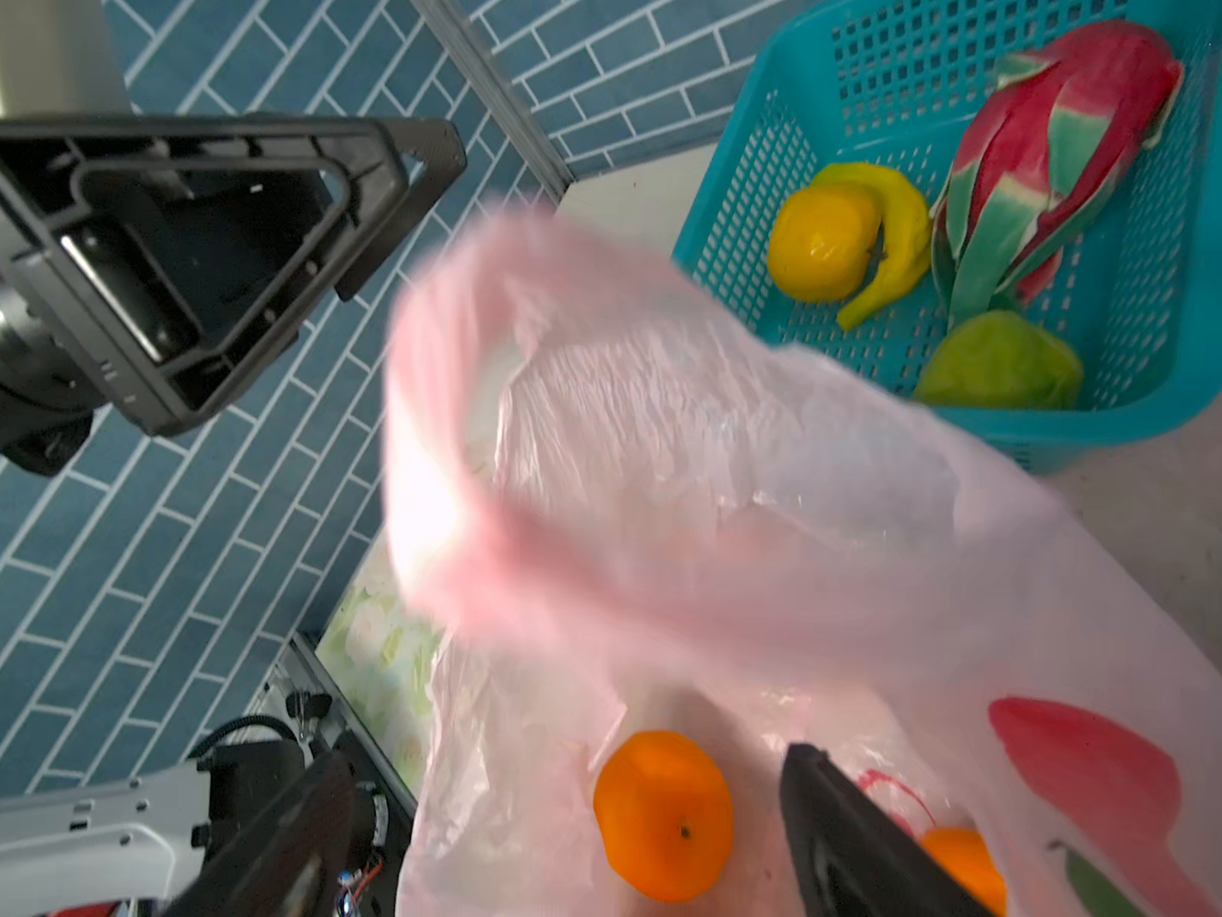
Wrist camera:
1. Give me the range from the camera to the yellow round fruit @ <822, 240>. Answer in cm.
34 centimetres.
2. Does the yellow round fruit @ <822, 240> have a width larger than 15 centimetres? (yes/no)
no
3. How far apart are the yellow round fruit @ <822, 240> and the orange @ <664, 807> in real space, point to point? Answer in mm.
I'd say 340 millimetres.
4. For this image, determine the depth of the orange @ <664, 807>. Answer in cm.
About 27 centimetres from the camera.
